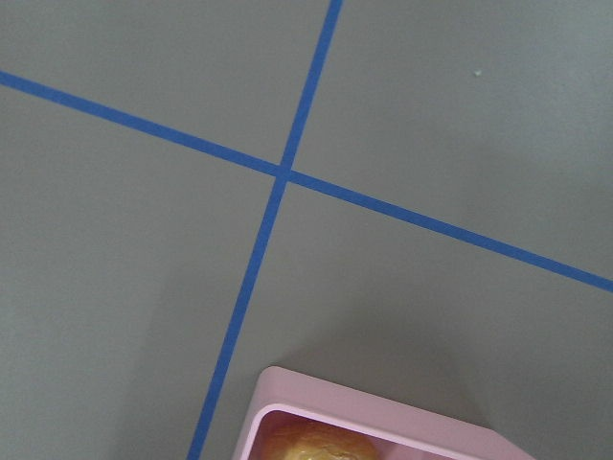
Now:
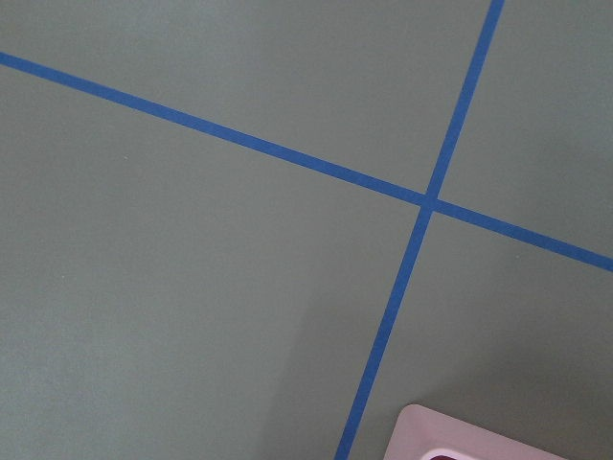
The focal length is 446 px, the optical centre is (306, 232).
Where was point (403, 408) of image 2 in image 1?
[263, 371]
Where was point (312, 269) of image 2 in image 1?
[169, 241]
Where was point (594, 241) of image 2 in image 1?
[433, 208]
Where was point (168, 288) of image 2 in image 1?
[13, 267]
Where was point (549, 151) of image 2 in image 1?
[394, 124]
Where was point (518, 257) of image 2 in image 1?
[367, 223]
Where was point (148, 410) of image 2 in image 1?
[0, 393]
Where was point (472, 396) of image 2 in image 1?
[327, 354]
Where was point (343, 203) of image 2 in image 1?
[198, 174]
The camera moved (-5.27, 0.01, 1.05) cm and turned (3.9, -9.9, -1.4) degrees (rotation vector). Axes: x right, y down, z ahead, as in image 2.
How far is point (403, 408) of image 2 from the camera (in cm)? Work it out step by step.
In image 1: (263, 371)
Lens distortion: small
Corrected for the turn = (263, 371) rotated by (-3.9, 9.9, 1.4) degrees = (336, 405)
Shift in x = 336 - 403 = -67 px
Pixels from centre = 336 - 306 = 30 px
Depth = (focal length * move right - pixels from centre * move ahead) / shift = (446 * (-5.27) - 30 * 1.05) / (-67) = (-2350.42 - 31.5) / (-67) = -2381.92 / (-67) = 35.6 cm
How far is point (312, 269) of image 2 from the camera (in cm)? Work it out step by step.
In image 1: (169, 241)
Lens distortion: small
Corrected for the turn = (169, 241) rotated by (-3.9, 9.9, 1.4) degrees = (249, 268)
Shift in x = 249 - 312 = -63 px
Pixels from centre = 249 - 306 = -57 px
Depth = (focal length * move right - pixels from centre * move ahead) / shift = (446 * (-5.27) - (-57) * 1.05) / (-63) = (-2350.42 - (-59.85)) / (-63) = -2290.57 / (-63) = 36.4 cm
